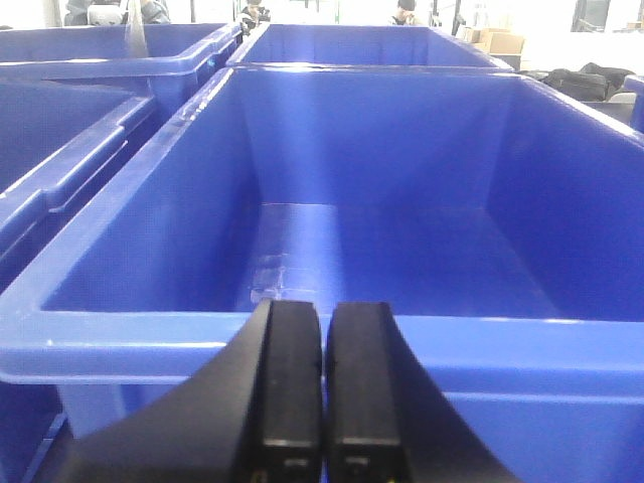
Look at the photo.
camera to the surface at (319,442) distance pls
Somewhere near 7.8 centimeters.
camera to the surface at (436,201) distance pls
Somewhere near 61.9 centimeters.
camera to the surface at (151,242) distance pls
Somewhere near 27.9 centimeters.
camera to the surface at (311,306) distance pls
Somewhere near 11.3 centimeters.
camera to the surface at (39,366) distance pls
Somewhere near 15.6 centimeters.
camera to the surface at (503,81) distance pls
Somewhere near 55.8 centimeters.
